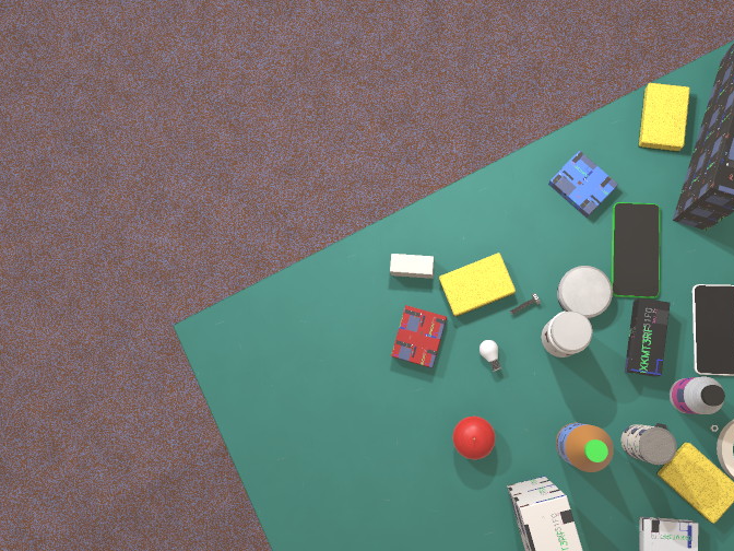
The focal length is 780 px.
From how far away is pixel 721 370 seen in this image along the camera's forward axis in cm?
122.2

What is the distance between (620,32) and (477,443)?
135.1 centimetres

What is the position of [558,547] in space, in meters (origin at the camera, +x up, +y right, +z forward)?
(-0.341, 0.241, 0.969)

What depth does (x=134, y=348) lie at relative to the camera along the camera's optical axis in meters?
2.07

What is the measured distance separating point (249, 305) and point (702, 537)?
2.692 feet

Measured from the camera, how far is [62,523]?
2.02 m

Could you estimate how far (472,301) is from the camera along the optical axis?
126.4 centimetres

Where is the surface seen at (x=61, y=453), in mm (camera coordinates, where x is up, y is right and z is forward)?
(-464, -798, 2052)

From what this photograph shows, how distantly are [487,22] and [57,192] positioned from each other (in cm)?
127.3

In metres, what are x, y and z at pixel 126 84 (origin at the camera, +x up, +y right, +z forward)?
(0.536, -0.676, 2.199)

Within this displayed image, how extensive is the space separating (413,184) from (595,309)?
908 mm

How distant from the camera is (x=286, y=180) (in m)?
2.10

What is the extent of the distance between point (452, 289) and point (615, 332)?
10.85 inches

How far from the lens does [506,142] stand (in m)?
2.04

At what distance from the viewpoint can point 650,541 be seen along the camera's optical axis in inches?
46.22

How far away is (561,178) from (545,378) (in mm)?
332

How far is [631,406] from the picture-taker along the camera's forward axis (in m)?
1.24

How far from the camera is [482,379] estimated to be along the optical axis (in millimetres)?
1272
